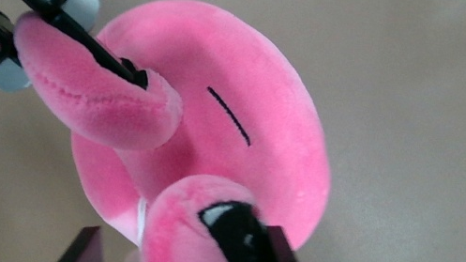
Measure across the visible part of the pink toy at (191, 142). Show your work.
Actual size ≈ 13.8 cm
Edges: (86, 194), (304, 87)
Size in pixels = √((304 - 86)² + (194 - 87)²) = 243 px
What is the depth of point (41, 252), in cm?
60.3
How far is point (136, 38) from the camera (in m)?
0.191
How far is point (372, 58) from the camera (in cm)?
53.5
